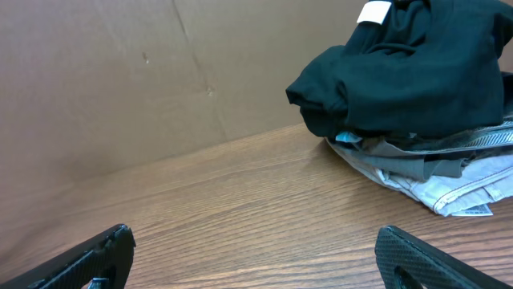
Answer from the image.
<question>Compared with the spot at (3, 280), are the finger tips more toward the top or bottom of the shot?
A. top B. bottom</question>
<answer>A. top</answer>
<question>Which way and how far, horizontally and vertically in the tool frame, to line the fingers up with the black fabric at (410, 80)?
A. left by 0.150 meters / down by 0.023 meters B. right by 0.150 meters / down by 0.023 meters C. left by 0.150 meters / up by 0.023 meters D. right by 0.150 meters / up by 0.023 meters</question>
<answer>D. right by 0.150 meters / up by 0.023 meters</answer>
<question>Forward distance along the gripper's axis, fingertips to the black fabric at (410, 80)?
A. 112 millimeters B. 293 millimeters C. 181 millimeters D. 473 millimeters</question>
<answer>C. 181 millimeters</answer>
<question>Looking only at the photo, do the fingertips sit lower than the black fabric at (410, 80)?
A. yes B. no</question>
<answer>A. yes</answer>
